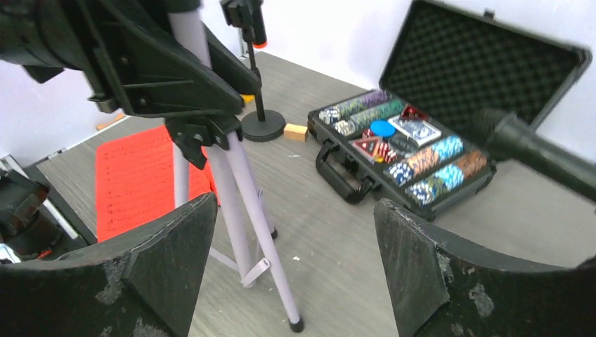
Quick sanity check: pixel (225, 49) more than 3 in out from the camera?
yep
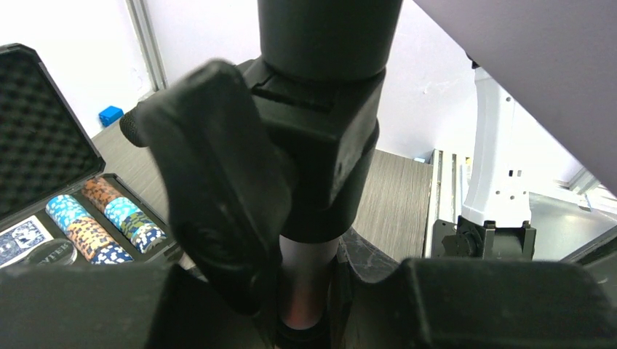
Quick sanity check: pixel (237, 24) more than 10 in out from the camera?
yep
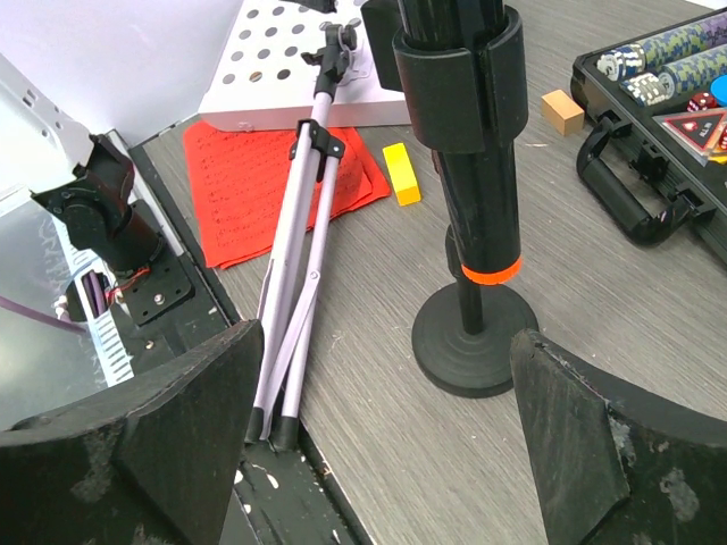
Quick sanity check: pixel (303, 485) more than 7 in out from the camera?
yep
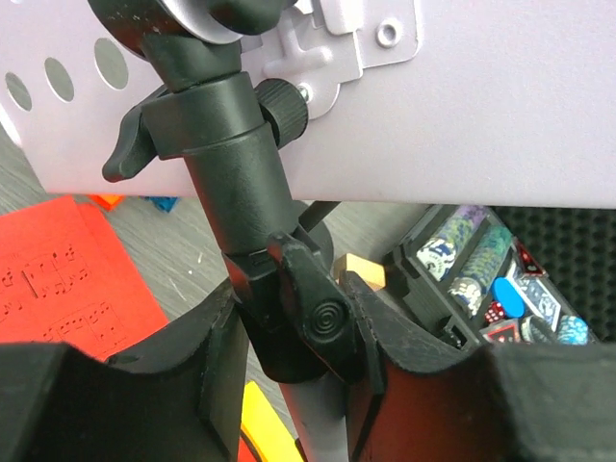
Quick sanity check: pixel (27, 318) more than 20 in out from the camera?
nope
